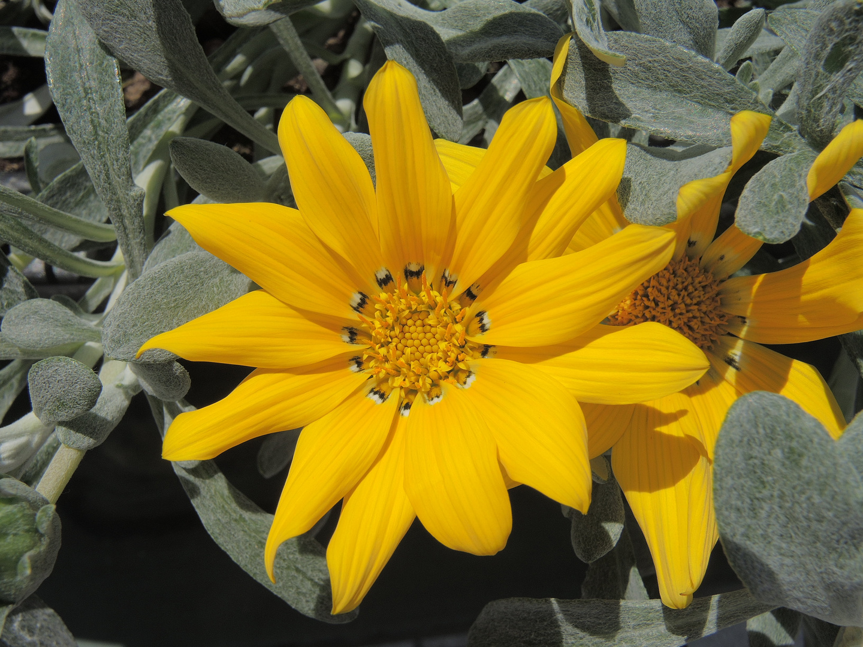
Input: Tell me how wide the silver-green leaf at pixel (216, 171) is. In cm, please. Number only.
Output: 0.8
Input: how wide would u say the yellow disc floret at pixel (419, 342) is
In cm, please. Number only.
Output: 1.7
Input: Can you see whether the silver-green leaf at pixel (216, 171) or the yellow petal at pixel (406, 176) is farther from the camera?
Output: silver-green leaf
